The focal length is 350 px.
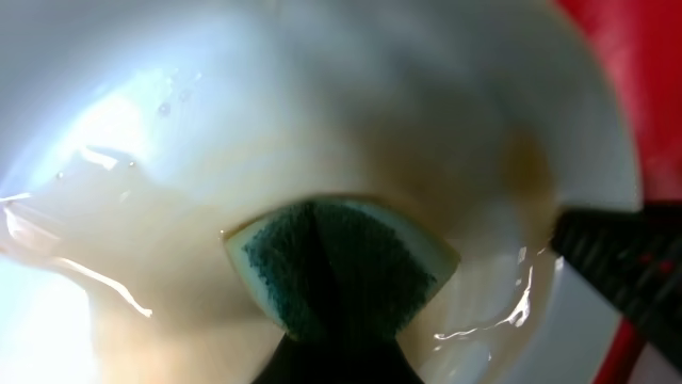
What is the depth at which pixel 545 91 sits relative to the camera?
0.102m

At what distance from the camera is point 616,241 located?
9.5cm

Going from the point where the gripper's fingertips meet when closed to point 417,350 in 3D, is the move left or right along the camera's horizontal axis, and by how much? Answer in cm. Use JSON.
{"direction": "right", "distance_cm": 2.5}

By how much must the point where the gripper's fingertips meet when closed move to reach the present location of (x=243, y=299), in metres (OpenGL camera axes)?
(-0.026, 0.005, 0.001)

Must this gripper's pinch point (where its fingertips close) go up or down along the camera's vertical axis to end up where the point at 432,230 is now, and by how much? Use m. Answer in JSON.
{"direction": "up", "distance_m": 0.023}

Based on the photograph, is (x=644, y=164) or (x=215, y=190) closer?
(x=215, y=190)

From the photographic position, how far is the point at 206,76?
0.075 metres

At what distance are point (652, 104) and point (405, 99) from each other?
90 mm

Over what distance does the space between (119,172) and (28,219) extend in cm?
2.0

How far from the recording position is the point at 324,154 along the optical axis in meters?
0.086

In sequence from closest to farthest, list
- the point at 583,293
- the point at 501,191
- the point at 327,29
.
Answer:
the point at 327,29
the point at 501,191
the point at 583,293

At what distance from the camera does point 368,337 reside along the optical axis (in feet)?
0.228

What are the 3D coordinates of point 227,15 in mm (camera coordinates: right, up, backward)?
(-24, 37, -71)

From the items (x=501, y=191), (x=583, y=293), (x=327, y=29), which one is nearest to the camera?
(x=327, y=29)

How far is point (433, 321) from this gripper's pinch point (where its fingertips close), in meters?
0.035

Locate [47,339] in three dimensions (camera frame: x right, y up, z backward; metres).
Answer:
(-0.071, -0.035, -0.082)

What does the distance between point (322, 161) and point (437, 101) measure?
0.110 feet

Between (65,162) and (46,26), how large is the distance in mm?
26

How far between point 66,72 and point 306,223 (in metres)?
0.059

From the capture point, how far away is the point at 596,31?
9.8 centimetres

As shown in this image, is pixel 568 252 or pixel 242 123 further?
pixel 568 252

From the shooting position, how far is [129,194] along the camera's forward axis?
7.9 centimetres

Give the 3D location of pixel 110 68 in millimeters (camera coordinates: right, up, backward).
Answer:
(-48, 26, -71)

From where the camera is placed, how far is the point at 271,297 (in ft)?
0.275

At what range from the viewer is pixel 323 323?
7.4 centimetres

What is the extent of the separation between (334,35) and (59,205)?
7.1 cm

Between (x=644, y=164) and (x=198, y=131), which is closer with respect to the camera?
(x=198, y=131)
